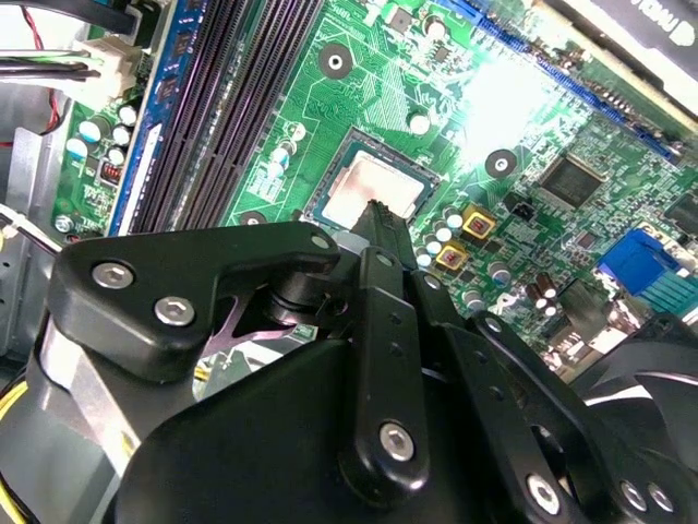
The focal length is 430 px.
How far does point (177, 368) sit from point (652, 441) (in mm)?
148

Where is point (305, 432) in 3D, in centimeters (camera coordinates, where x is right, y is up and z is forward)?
(-0.6, -2.7, 6.7)

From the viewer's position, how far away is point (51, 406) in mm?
83

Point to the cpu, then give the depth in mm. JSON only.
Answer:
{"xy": [371, 189], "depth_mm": 174}

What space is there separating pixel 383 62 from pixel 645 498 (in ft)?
0.47

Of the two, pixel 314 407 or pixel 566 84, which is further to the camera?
pixel 566 84

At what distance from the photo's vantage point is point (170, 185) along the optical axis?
0.17 meters

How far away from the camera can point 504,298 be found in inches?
8.14

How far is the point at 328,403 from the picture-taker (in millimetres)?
74

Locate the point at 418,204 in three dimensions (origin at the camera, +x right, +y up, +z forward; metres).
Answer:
(0.029, 0.022, 0.177)

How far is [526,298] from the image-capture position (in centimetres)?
20.6

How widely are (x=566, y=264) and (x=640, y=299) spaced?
33mm

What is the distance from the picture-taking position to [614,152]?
16.7 cm

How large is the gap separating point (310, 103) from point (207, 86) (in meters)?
0.04

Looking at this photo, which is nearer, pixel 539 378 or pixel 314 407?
pixel 314 407

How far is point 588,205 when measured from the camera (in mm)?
179

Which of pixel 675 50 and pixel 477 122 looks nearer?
pixel 675 50

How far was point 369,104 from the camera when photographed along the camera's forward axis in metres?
0.16
